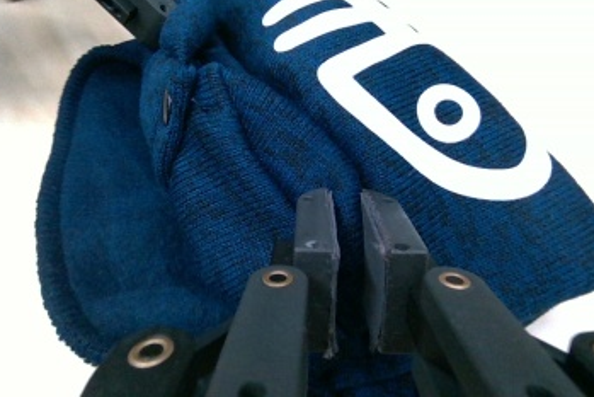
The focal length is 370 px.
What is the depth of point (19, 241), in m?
0.16
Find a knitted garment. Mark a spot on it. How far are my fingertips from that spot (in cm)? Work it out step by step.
Where the fingertips would meet: at (336, 214), depth ≈ 11.2 cm
Knitted garment: at (293, 96), depth ≈ 11.7 cm
Forward = object depth - fingertip depth = 11.7 - 11.2 = 0.5 cm
Right of the fingertips ≈ -1.3 cm
Down from the fingertips ≈ -3.7 cm
Total distance = sqrt(forward^2 + right^2 + down^2) = sqrt(0.5^2 + (-1.3)^2 + (-3.7)^2) = 4.0 cm
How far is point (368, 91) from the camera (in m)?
0.11
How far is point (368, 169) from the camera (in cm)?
10.1
